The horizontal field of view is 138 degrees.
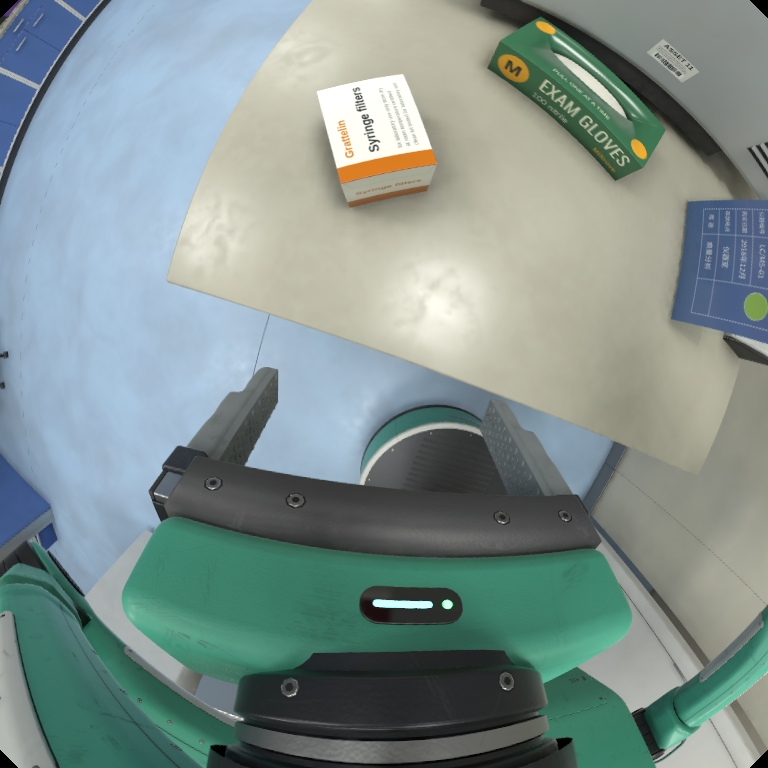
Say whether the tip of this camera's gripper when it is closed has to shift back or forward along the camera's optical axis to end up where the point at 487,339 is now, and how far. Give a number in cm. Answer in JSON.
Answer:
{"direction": "forward", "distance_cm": 18.7}

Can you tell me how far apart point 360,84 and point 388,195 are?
13.0cm

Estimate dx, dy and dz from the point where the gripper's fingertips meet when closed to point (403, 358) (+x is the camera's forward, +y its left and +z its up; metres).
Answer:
(0.193, -0.022, 0.037)

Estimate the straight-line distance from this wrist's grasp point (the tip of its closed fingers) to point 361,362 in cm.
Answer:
106.1

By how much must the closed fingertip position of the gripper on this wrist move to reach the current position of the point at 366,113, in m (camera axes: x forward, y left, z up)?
(0.062, 0.017, 0.265)

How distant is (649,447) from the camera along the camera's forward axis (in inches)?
15.23

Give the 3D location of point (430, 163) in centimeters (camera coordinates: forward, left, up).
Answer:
(24.0, -4.2, 20.0)

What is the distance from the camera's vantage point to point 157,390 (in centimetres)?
124.7

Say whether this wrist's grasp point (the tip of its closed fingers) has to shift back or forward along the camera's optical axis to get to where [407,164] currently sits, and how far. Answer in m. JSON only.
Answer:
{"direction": "forward", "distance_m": 0.076}

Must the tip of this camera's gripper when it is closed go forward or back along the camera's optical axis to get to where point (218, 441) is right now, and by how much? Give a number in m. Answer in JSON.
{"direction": "back", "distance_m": 0.067}

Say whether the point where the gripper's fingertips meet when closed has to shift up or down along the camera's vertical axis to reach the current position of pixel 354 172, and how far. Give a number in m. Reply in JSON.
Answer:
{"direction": "up", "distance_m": 0.198}

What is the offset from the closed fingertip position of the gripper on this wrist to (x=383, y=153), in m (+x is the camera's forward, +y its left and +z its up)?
(0.073, 0.001, 0.218)

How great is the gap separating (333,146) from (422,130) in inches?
3.33

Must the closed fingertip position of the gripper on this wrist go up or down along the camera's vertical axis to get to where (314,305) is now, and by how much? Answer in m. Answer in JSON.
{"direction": "up", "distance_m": 0.096}

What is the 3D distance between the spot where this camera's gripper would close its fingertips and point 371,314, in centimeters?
20.1

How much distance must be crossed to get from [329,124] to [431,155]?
10.2 cm

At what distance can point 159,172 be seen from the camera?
100.7 centimetres

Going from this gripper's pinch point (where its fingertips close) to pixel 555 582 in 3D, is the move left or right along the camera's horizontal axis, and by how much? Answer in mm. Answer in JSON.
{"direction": "right", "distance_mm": 37}

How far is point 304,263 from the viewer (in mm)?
333

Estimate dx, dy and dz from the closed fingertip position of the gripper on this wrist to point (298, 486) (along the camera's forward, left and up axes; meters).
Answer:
(-0.093, 0.021, -0.016)
